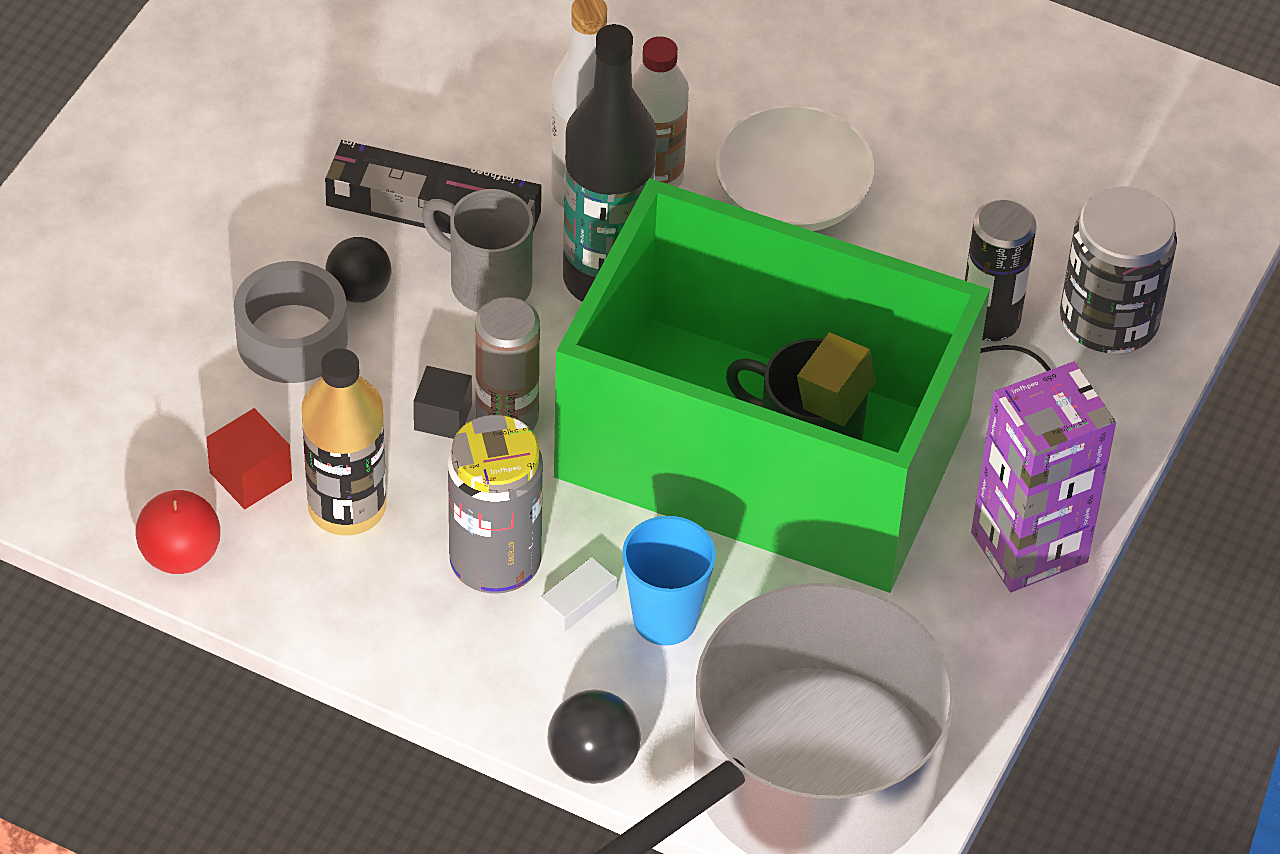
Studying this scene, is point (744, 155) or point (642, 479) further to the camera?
point (744, 155)

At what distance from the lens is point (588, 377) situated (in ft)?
10.606

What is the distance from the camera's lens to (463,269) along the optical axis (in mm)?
3428

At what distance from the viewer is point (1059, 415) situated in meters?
3.169

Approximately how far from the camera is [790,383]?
3.384 m

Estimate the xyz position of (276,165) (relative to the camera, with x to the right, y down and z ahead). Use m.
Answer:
(-0.322, -0.232, 3.558)

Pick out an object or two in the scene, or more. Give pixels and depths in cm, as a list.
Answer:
- pot (812, 727): 320.9 cm
- box (409, 185): 349.8 cm

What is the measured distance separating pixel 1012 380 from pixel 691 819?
0.598 metres

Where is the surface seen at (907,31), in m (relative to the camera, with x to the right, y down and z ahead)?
(0.245, -0.362, 3.678)

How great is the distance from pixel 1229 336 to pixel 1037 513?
34.8 cm

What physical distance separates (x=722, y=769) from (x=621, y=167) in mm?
555

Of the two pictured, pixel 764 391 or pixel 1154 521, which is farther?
pixel 1154 521

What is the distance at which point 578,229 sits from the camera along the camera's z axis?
340.2cm

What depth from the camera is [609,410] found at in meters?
3.256

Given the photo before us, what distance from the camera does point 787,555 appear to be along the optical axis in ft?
10.867

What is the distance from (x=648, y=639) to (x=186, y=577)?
382 millimetres

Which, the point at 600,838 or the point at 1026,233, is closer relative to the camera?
the point at 1026,233

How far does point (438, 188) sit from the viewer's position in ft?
11.474
